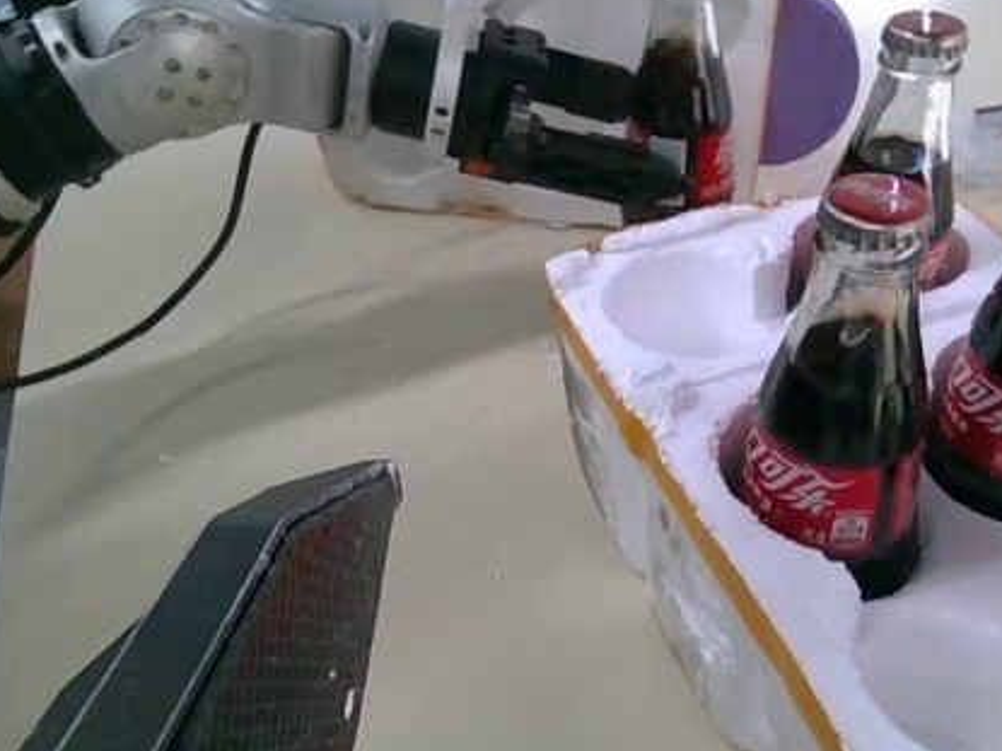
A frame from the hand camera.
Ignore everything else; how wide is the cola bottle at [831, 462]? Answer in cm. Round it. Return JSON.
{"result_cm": 4}

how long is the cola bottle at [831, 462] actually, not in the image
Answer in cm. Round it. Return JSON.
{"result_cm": 11}

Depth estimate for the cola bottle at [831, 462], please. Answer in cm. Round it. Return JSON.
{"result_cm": 26}

